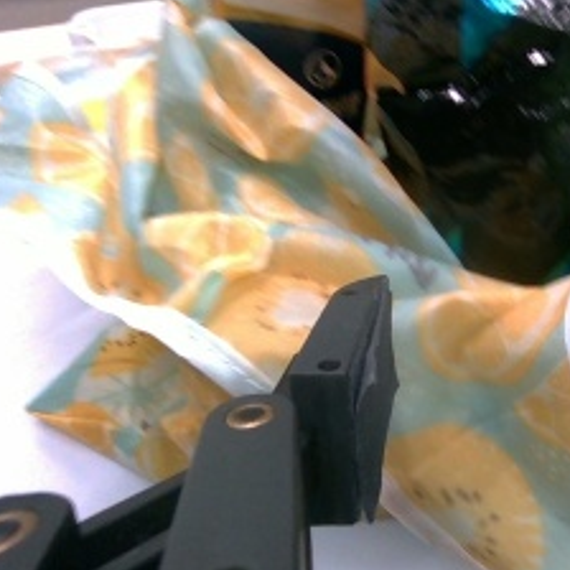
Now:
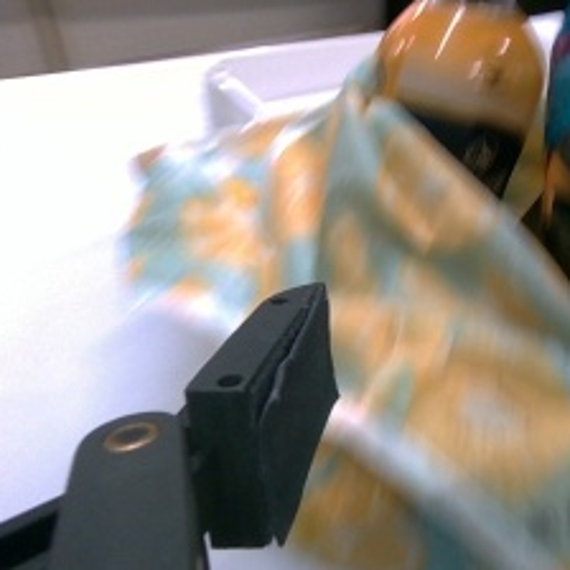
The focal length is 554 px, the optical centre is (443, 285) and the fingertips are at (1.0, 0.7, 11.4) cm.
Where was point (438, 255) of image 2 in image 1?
[275, 168]
